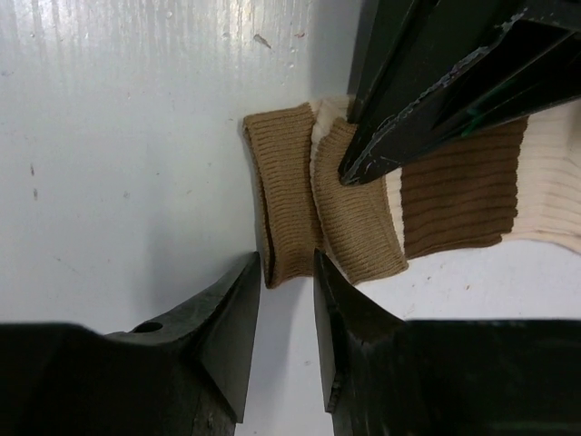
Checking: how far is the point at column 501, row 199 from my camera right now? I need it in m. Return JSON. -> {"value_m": 0.179}
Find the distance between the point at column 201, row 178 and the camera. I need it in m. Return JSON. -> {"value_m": 0.134}
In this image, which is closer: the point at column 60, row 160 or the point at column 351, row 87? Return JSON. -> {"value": "point at column 60, row 160"}
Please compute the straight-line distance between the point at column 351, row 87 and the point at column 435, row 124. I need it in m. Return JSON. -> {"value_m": 0.039}
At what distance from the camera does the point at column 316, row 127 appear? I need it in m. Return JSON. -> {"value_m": 0.139}
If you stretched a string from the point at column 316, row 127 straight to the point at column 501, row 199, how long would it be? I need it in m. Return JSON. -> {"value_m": 0.107}
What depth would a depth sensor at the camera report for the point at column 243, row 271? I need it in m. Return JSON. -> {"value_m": 0.119}
